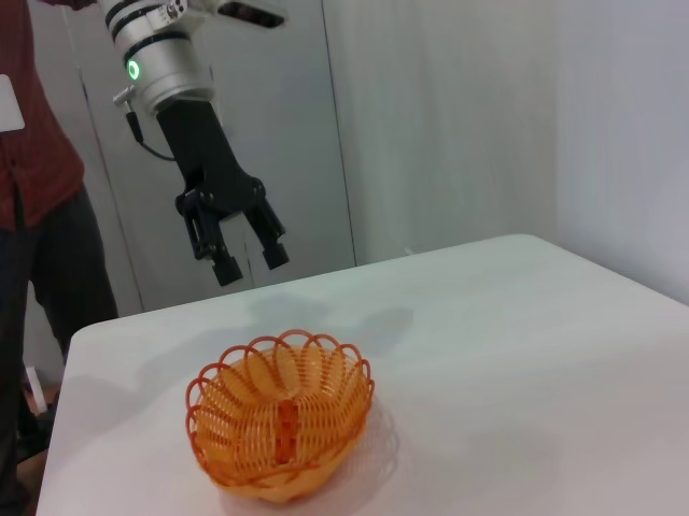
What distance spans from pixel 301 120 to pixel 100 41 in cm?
58.2

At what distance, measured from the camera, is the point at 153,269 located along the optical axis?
6.633 ft

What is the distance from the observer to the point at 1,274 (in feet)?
4.034

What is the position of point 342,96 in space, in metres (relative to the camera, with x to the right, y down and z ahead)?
(-0.025, -0.473, 1.881)

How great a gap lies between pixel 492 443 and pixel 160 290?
170.0 cm

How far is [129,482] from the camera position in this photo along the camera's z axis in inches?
19.58

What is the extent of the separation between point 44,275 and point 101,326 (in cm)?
73.7

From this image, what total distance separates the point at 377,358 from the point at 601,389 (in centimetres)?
20.4

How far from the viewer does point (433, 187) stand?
1360 millimetres

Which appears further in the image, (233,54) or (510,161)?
(233,54)

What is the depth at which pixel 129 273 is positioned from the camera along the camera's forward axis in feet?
6.605

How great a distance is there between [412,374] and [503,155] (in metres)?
0.548

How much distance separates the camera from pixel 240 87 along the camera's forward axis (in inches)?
74.31

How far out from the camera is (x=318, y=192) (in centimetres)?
205.5

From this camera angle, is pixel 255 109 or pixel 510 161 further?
pixel 255 109

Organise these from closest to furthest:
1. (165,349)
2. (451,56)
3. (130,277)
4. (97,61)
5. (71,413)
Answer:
(71,413) < (165,349) < (451,56) < (97,61) < (130,277)

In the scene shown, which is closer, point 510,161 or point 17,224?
point 510,161

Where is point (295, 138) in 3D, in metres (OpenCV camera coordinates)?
(-0.170, -0.370, 1.973)

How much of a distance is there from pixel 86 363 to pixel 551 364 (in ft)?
1.528

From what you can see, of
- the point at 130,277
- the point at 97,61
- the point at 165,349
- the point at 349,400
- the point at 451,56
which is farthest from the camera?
the point at 130,277

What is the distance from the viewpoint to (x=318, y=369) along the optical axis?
1.828 feet

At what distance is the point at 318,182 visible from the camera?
204.2 centimetres

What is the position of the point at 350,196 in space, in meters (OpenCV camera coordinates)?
(-0.004, -0.201, 2.045)
